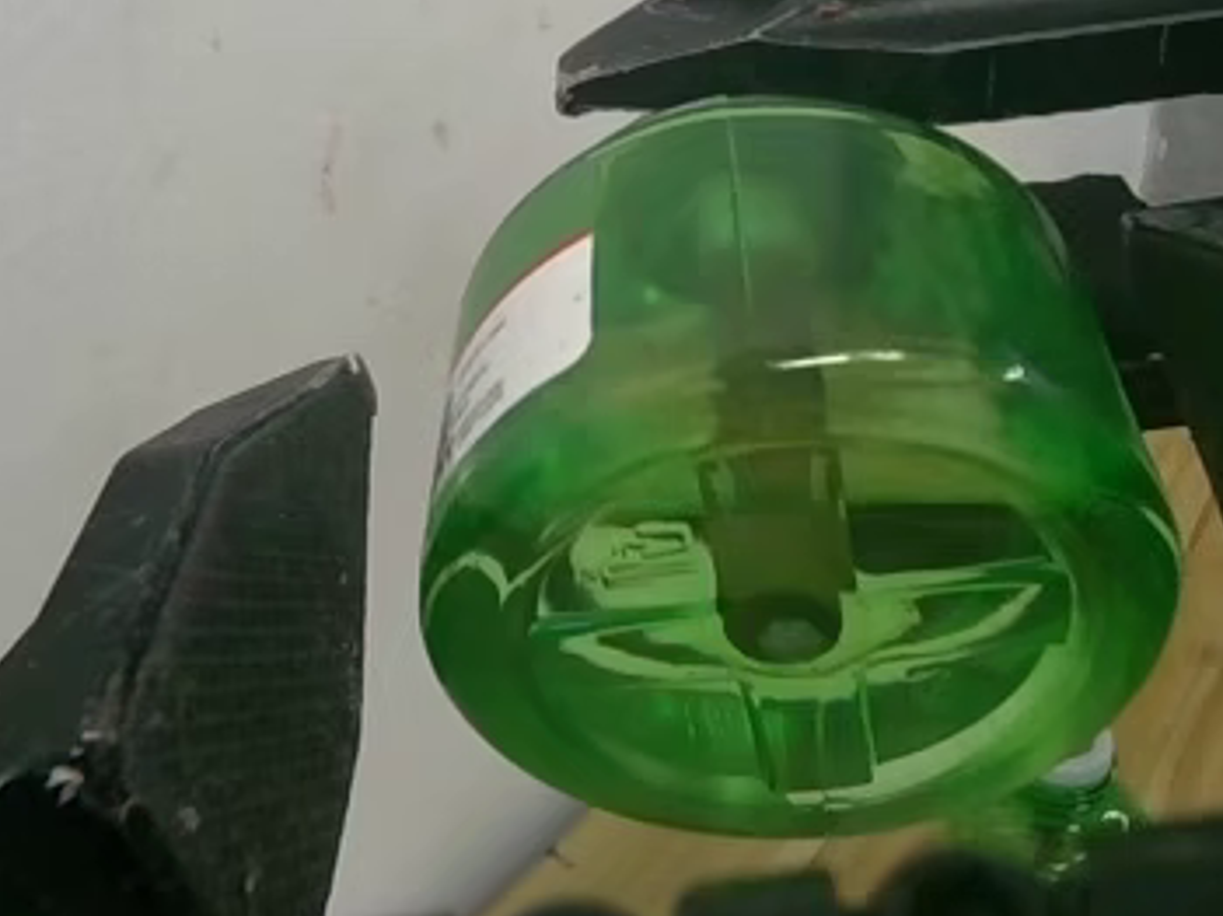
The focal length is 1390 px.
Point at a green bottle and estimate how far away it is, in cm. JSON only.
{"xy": [801, 554], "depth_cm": 9.0}
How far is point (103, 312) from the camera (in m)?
0.211
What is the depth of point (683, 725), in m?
0.100
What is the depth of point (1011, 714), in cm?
10.0
